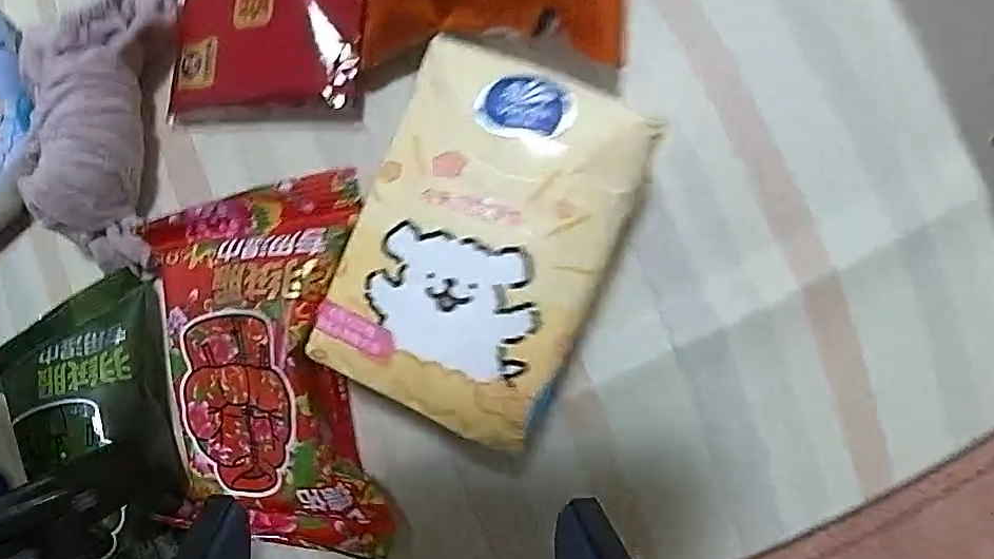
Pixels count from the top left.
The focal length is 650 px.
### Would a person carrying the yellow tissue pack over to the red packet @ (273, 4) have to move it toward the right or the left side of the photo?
left

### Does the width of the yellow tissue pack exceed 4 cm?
yes

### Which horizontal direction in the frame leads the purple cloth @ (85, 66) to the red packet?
right

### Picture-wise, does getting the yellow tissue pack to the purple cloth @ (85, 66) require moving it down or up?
up

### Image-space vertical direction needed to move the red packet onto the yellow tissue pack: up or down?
down

